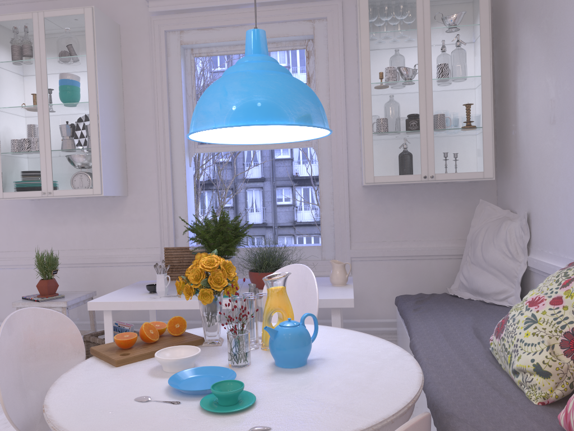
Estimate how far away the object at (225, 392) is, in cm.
130.6
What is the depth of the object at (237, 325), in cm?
160.6
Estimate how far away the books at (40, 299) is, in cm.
348.7
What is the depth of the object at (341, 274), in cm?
308.5
